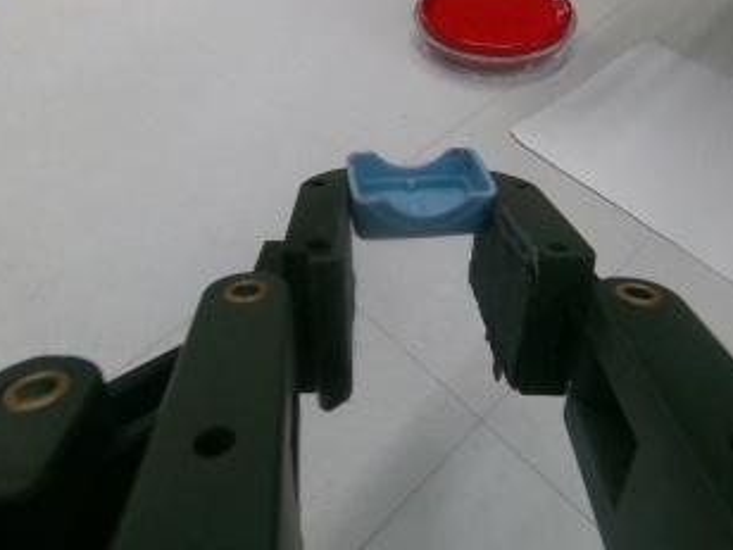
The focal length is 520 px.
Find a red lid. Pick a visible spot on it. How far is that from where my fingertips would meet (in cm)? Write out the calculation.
Where the fingertips would meet: pixel (401, 242), depth ≈ 10.8 cm
Red lid: pixel (491, 17), depth ≈ 25.5 cm
Ahead = object depth - fingertip depth = 25.5 - 10.8 = 14.7 cm
Right of the fingertips ≈ 5.1 cm
Down from the fingertips ≈ -11.8 cm
Total distance = √(ahead² + right² + down²) = √(14.7² + 5.1² + (-11.8)²) = 19.5 cm
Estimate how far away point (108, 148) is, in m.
0.228
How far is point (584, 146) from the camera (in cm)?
21.9
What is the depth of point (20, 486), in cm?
4.7
